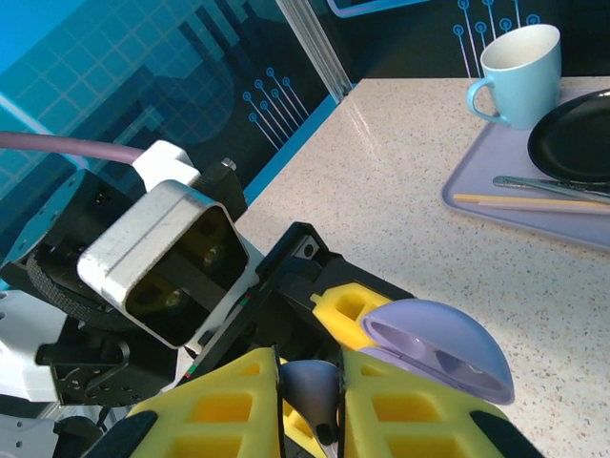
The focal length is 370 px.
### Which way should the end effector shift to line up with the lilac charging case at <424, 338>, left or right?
Right.

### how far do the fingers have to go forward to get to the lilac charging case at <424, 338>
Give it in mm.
15 mm.

